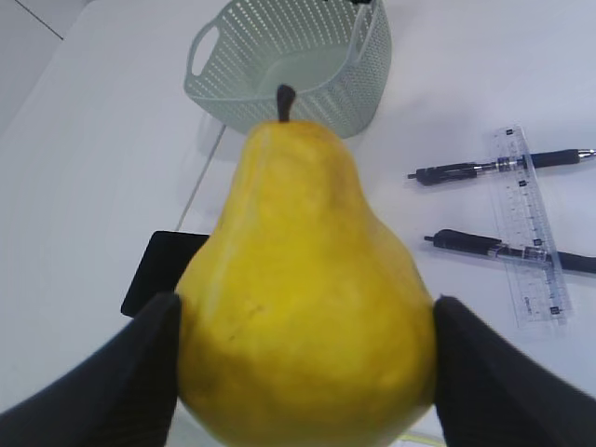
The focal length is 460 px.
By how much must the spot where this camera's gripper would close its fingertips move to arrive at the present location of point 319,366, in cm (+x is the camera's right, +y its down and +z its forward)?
(0.2, -0.1, -3.3)

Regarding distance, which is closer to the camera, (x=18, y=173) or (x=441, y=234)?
(x=441, y=234)

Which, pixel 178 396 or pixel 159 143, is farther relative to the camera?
pixel 159 143

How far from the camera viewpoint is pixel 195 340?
9.8cm

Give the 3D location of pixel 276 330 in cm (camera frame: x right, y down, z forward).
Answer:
(-0.4, 2.4, 9.0)

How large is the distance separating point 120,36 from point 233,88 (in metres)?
0.412

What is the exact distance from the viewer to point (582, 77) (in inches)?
14.89

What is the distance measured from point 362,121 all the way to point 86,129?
501 millimetres

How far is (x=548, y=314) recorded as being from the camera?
312 millimetres

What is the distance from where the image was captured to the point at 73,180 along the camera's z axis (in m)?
0.697

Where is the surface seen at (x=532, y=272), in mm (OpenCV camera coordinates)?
(166, 46, 327)

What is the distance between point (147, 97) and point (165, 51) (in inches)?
3.56

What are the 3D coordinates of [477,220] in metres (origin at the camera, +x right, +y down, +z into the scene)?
(0.143, 0.010, 0.367)

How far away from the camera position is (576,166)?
349mm

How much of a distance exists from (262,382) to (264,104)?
36.7 centimetres

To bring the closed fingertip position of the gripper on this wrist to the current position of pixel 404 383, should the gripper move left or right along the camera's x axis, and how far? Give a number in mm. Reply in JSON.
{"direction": "right", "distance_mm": 19}

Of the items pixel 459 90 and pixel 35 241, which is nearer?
pixel 459 90

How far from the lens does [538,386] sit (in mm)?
78

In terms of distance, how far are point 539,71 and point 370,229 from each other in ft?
1.224

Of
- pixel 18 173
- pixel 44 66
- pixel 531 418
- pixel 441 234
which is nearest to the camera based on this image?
pixel 531 418

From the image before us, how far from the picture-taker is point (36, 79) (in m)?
0.940

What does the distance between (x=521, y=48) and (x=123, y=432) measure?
44.9 centimetres

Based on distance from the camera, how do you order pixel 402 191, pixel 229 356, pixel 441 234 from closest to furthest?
pixel 229 356 → pixel 441 234 → pixel 402 191

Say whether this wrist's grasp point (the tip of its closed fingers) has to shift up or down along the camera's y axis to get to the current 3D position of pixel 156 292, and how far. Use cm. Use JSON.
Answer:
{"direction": "down", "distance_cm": 3.7}

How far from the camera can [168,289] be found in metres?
0.367

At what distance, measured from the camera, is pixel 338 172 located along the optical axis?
0.336 feet

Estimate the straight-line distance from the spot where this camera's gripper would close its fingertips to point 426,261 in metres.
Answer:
0.271
